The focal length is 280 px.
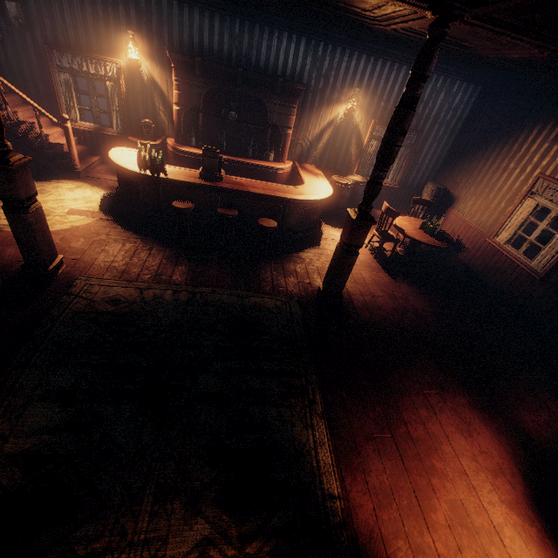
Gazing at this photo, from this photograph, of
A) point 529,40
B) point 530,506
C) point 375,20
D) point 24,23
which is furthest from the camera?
point 24,23

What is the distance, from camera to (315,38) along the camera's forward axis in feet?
21.4

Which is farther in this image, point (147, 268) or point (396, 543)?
point (147, 268)

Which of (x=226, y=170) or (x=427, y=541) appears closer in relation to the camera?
(x=427, y=541)

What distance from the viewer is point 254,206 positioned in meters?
6.03

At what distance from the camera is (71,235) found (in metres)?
5.00

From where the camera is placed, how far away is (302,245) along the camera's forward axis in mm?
6422

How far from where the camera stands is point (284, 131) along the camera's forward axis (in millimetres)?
7402

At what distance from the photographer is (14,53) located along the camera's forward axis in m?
6.29

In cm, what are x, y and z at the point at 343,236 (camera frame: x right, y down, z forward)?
(100, -65, 429)

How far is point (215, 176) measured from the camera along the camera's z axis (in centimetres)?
576

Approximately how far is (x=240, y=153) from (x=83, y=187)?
3.89 m

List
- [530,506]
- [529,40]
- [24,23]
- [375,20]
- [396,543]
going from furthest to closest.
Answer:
[24,23] → [375,20] → [529,40] → [530,506] → [396,543]

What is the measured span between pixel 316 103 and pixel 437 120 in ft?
11.7

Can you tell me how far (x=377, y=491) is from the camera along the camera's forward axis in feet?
9.19

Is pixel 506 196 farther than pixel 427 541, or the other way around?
pixel 506 196

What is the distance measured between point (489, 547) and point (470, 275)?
5785 millimetres

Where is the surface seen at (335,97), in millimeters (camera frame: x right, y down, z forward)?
(1486, -4803, 7371)

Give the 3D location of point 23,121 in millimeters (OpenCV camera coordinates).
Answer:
(-5829, -3585, 6355)

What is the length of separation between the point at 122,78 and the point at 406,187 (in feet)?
27.8

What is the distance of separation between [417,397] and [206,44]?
8.35m

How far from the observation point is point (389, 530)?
2.57 metres

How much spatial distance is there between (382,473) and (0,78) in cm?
930
